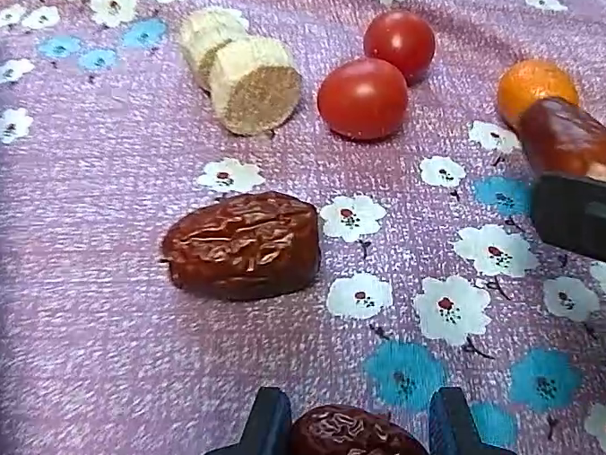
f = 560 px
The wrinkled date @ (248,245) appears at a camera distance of 142 mm.
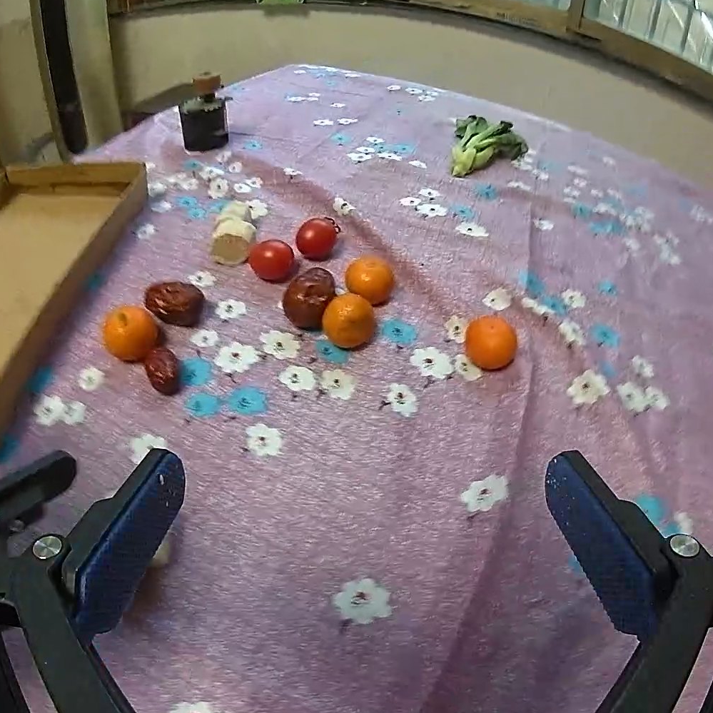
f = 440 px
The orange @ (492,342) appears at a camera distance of 258 mm.
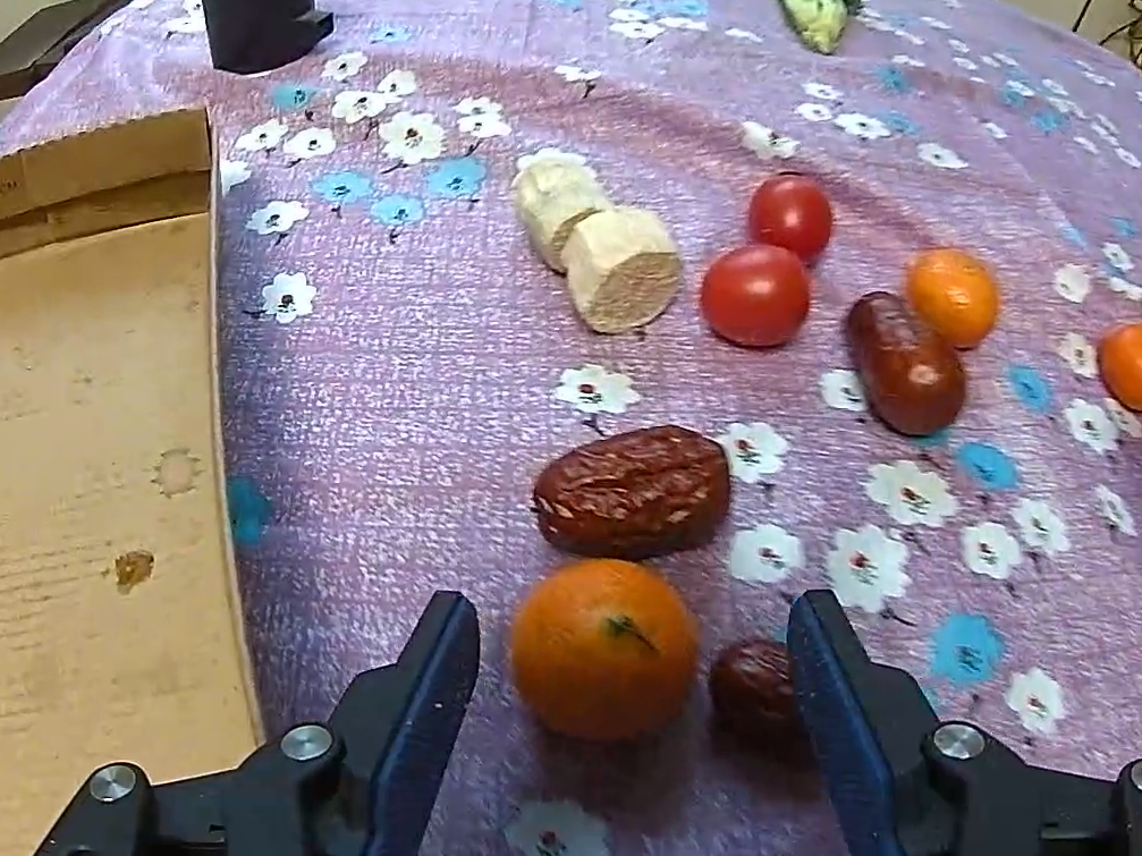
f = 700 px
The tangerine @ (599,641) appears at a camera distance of 119 mm.
